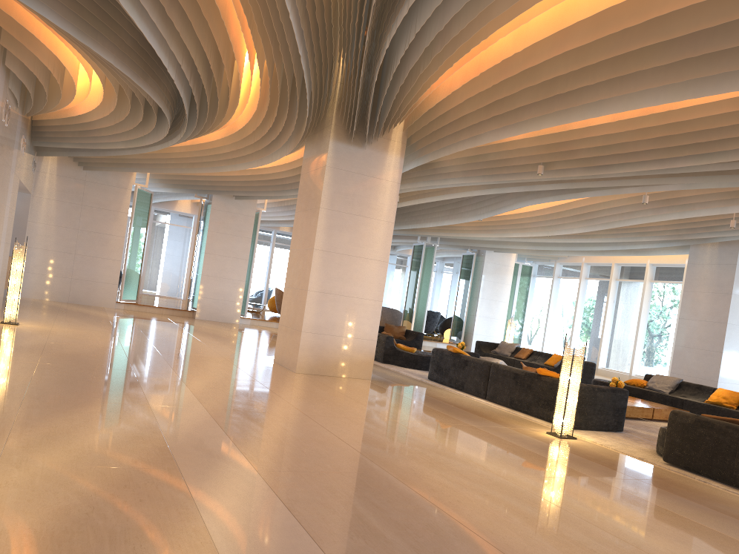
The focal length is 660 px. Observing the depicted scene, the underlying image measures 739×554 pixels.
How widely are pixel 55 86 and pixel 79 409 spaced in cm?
897

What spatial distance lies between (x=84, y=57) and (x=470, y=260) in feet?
51.2

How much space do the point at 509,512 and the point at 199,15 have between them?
5878 millimetres

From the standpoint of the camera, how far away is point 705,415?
642 centimetres

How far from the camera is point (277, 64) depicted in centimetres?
787

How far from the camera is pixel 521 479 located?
5145 millimetres

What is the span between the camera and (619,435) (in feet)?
26.6

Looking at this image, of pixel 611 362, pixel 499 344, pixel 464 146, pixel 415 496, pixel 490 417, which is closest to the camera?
pixel 415 496

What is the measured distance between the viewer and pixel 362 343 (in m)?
10.2

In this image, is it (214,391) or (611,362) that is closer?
(214,391)

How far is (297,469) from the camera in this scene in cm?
454

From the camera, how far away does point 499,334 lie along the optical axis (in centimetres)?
2271

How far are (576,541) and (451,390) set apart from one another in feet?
21.6

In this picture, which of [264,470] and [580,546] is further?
[264,470]

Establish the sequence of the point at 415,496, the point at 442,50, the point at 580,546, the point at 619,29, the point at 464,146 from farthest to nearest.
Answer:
the point at 464,146
the point at 442,50
the point at 619,29
the point at 415,496
the point at 580,546

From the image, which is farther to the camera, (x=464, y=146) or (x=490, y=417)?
(x=464, y=146)

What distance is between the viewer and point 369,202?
33.5 ft

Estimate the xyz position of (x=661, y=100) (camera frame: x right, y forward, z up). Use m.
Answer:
(2.79, 6.30, 1.69)

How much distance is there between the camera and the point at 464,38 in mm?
6484

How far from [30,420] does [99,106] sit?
9.28m

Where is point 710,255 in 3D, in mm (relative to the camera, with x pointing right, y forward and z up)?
(7468, 14196, 475)

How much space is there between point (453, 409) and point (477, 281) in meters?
14.4

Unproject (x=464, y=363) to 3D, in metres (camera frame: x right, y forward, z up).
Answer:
(1.51, 10.40, -1.37)
